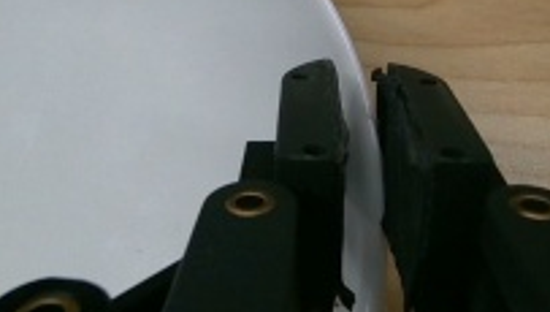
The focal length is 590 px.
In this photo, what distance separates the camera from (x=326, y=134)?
0.079 m

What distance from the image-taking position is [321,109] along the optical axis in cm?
8.5

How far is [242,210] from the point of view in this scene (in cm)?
7.2

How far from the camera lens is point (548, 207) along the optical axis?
70mm

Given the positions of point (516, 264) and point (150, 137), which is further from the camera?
point (150, 137)

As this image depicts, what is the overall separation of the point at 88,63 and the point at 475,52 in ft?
0.371

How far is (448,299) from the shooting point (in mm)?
79

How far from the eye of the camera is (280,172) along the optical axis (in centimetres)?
7.5

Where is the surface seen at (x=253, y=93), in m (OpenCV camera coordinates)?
(-0.005, -0.015, 0.144)

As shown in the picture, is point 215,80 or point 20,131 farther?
point 20,131

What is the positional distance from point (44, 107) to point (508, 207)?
149 millimetres

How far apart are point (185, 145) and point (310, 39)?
2.00 inches

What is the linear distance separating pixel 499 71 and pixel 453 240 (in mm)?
91

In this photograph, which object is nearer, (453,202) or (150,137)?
(453,202)

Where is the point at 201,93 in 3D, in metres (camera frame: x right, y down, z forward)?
(-0.019, -0.017, 0.158)

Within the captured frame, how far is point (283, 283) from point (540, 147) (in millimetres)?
102

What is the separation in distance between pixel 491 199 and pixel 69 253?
0.408 ft

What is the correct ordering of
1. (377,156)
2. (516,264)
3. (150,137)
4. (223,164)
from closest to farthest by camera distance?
1. (516,264)
2. (377,156)
3. (223,164)
4. (150,137)

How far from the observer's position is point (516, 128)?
0.470 ft

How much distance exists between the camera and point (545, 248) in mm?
63

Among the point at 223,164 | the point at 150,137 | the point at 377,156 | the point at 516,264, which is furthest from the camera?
the point at 150,137

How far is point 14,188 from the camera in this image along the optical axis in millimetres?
178

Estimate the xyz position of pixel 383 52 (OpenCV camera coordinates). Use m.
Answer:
(0.032, -0.031, 0.171)
